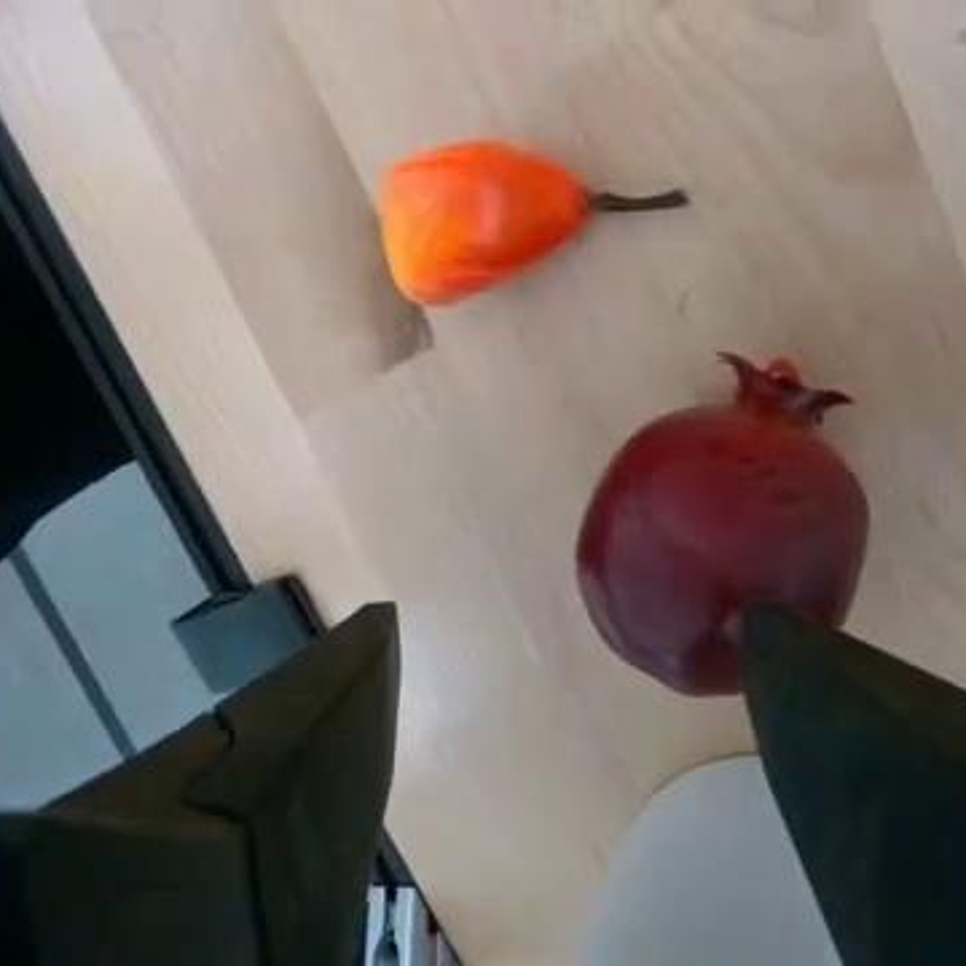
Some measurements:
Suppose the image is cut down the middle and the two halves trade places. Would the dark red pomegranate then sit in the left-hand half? yes
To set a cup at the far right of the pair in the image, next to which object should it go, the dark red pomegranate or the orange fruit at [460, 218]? the dark red pomegranate
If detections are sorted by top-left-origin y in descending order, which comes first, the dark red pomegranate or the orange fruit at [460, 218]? the dark red pomegranate
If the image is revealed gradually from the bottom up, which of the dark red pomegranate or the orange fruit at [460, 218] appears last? the orange fruit
